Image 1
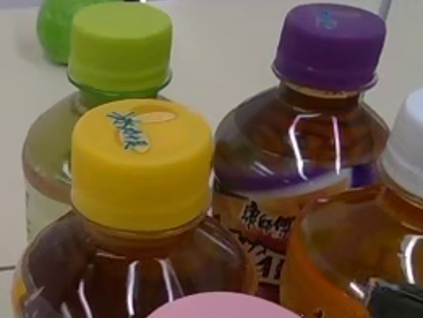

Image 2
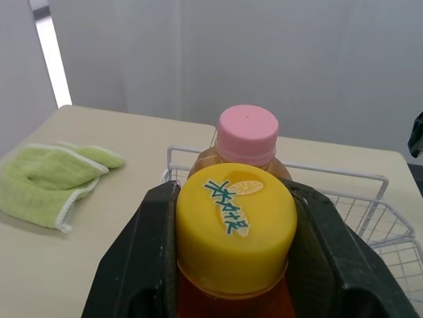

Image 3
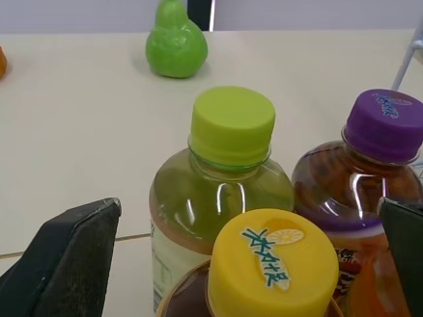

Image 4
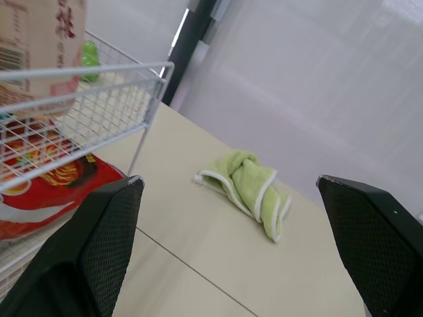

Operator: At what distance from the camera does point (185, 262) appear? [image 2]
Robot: about 3.0 inches
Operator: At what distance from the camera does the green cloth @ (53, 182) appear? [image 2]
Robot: about 18.8 inches
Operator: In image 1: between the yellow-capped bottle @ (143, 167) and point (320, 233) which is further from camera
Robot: point (320, 233)
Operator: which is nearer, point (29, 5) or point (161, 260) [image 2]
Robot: point (161, 260)
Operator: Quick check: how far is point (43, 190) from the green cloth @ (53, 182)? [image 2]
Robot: about 0.8 inches
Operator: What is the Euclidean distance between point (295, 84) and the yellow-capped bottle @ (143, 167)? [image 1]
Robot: about 3.5 inches
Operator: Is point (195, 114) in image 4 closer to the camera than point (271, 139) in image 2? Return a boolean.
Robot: false
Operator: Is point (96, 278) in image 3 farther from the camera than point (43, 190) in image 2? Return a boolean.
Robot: false
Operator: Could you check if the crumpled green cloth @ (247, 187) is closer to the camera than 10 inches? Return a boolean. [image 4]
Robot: false
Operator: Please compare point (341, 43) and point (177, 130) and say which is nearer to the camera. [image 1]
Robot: point (177, 130)
